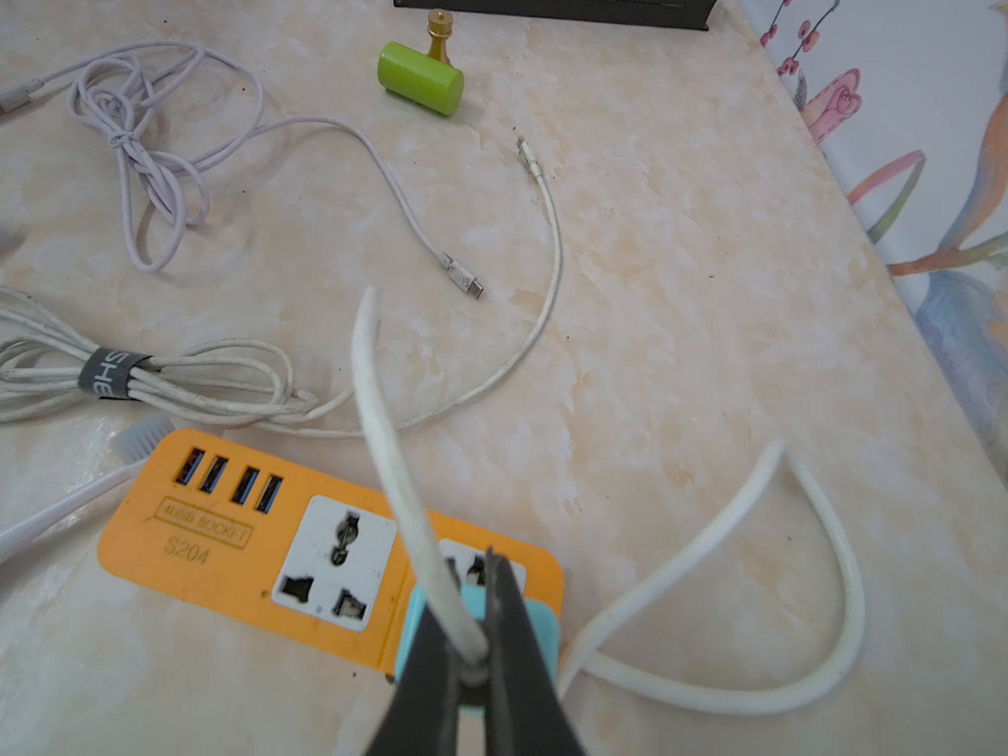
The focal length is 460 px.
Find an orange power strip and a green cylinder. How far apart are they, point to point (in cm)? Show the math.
Orange power strip: pixel (263, 540), depth ≈ 15.6 cm
Green cylinder: pixel (413, 75), depth ≈ 32.2 cm
Gap across the image ≈ 23.4 cm
Depth gap = 32.2 - 15.6 = 16.6 cm
Distance = √(gap across the image² + depth gap²) = √(23.4² + 16.6²) = 28.7 cm
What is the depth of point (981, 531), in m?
0.23
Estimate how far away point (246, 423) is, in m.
0.20
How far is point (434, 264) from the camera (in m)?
0.27
